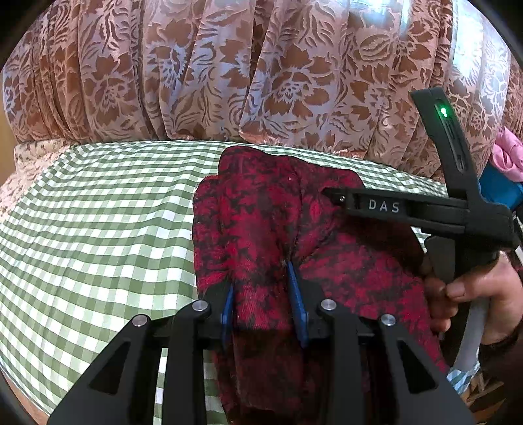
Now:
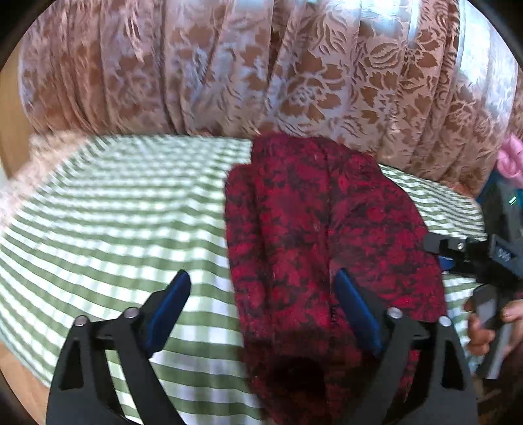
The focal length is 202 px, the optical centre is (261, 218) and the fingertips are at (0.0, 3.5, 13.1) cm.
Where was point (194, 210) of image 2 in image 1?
[169, 221]
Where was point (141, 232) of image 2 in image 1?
[114, 248]
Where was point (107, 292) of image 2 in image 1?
[81, 316]
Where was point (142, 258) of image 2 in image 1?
[113, 278]
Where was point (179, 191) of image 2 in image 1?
[155, 201]
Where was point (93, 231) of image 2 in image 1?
[68, 247]
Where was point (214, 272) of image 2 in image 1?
[189, 295]
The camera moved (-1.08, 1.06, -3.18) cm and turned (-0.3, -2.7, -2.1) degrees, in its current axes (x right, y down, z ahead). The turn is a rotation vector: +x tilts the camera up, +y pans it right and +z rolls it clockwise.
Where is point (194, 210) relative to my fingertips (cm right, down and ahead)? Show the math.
In image 1: (169, 221)
Lens distortion: too large to triangulate
Estimated depth ≈ 27.1 cm
Right of the camera ≈ -9.4 cm
Down from the camera ≈ -1.2 cm
Offset = (right, down, depth) − fingertips = (-9.4, -1.2, 27.1) − (0.0, 3.5, 13.1) = (-9.4, -4.7, 14.0) cm
Would the fingertips close on that exact spot? no
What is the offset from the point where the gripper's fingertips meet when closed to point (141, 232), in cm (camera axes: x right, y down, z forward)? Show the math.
In image 1: (114, 248)
Lens distortion: too large to triangulate
Estimated depth ≈ 23.3 cm
Right of the camera ≈ -15.9 cm
Down from the camera ≈ 1.8 cm
Offset = (right, down, depth) − fingertips = (-15.9, 1.8, 23.3) − (0.0, 3.5, 13.1) = (-15.9, -1.7, 10.2) cm
Would the fingertips close on that exact spot? no
